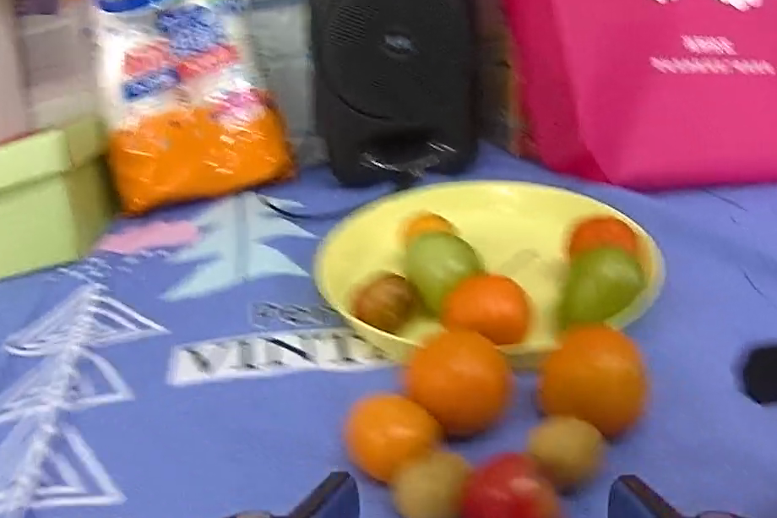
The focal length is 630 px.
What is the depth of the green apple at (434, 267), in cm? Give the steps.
Actual size ~ 3.3 cm
Endpoints: (415, 286), (463, 240)
Size in pixels = sqrt((463 - 415)**2 + (286 - 240)**2) = 66 px
Distance = focal length * actual size / size in pixels = 630 * 3.3 / 66 = 31.5 cm
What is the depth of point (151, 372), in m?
0.27
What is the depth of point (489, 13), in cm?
50.5
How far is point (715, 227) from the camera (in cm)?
39.1
